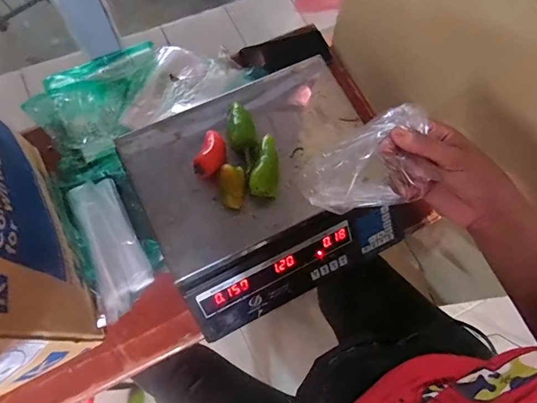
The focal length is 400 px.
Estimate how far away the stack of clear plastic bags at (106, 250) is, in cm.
60.6
